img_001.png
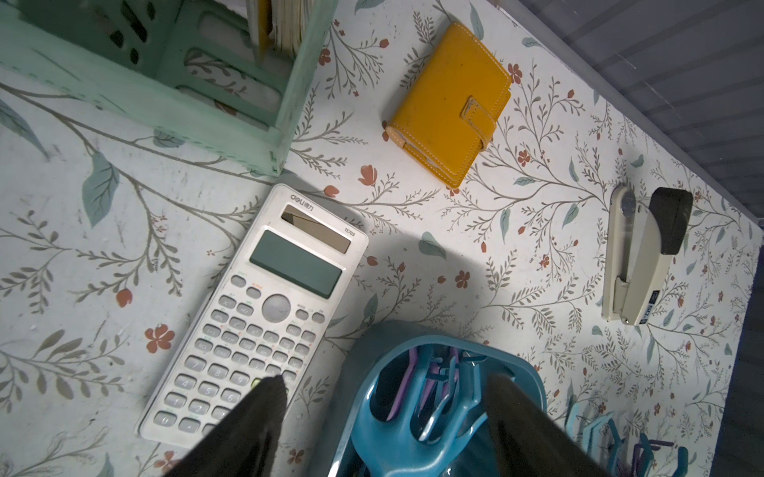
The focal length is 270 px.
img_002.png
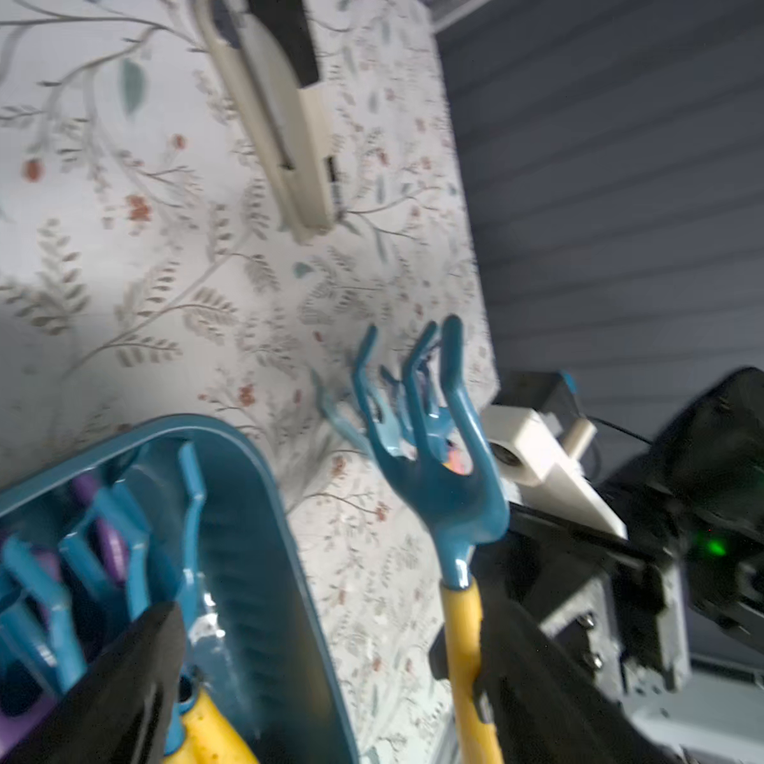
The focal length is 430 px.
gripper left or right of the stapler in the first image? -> Left
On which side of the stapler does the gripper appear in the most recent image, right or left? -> Right
